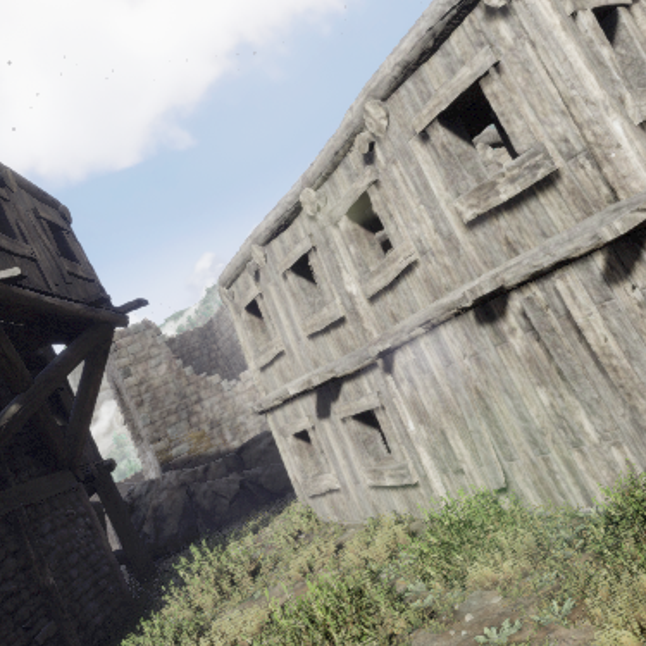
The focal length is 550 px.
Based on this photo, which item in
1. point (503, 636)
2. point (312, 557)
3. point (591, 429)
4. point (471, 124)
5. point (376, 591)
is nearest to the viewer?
point (503, 636)

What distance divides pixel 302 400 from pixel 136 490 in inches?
404

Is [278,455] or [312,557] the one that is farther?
[278,455]

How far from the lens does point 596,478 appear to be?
19.1 ft

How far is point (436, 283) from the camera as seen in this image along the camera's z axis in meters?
6.89

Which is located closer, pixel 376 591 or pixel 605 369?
pixel 605 369

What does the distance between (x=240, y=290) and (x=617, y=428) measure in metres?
8.08

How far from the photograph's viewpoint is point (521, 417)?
252 inches

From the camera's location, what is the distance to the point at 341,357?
30.1 feet

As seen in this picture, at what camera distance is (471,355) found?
6737 millimetres

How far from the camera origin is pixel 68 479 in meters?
12.2

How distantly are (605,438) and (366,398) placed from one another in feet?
12.9

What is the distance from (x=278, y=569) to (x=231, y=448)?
1517 cm

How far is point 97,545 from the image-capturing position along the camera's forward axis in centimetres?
1225

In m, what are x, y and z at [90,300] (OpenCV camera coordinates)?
(-4.41, -0.49, 11.06)

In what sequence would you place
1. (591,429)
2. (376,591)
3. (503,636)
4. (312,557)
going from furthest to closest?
(312,557) → (376,591) → (591,429) → (503,636)

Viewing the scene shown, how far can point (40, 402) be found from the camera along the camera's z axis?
10.3 metres

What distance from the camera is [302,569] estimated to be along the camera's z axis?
29.3 ft

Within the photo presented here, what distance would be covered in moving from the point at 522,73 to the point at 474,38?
28.2 inches

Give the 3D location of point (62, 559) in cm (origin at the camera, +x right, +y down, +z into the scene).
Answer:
(-463, 419, 1091)

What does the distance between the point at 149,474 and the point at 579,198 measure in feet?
84.1

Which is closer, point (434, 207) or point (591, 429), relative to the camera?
point (591, 429)

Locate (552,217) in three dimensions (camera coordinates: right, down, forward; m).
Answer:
(2.32, -1.07, 5.30)
